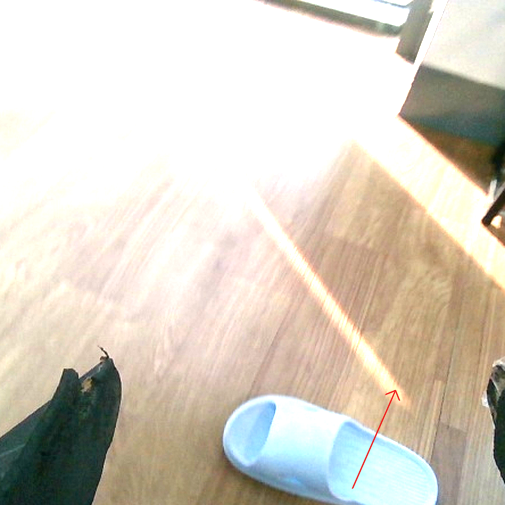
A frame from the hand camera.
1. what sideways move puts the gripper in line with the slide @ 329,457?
Best guess: 6.4 cm to the right.
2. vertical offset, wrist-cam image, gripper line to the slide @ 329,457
Estimate: 33.1 cm down.
